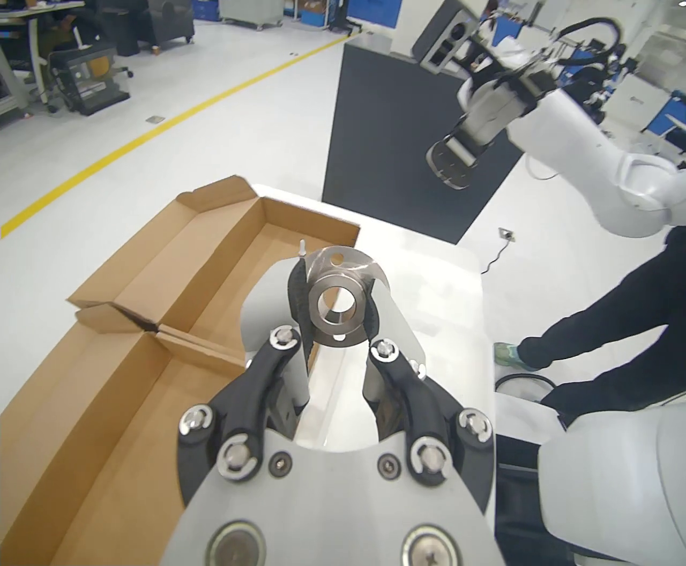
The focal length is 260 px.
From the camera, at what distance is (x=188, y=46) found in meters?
3.35

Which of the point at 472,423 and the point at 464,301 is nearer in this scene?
the point at 472,423

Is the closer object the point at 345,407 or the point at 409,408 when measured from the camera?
the point at 409,408

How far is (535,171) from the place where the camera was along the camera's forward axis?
2.62m

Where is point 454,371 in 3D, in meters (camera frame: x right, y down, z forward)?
(0.205, 0.144, 0.432)

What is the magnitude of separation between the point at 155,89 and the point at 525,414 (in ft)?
12.30

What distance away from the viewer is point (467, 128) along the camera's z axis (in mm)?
290

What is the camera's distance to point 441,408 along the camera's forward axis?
7.8cm

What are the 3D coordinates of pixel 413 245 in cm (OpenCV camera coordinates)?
(18.5, -9.5, 60.0)

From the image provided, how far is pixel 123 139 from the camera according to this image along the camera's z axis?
1857 millimetres

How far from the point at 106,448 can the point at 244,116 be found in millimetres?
2787

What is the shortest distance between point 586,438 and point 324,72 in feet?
14.83

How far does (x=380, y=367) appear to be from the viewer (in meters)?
0.09

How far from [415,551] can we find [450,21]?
38.4 centimetres

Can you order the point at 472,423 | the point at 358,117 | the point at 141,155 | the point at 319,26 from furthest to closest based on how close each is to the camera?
the point at 319,26
the point at 141,155
the point at 358,117
the point at 472,423

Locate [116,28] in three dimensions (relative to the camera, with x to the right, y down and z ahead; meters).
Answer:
(-2.324, -2.744, 2.369)

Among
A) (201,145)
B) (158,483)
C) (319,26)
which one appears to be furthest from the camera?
(319,26)

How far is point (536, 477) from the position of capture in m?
0.66

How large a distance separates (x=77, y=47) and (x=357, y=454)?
343.4 centimetres

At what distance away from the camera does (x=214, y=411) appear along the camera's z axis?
7.4 cm

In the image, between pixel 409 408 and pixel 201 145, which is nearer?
pixel 409 408

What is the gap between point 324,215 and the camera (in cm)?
50.6

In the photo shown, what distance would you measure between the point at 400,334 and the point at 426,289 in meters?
0.46
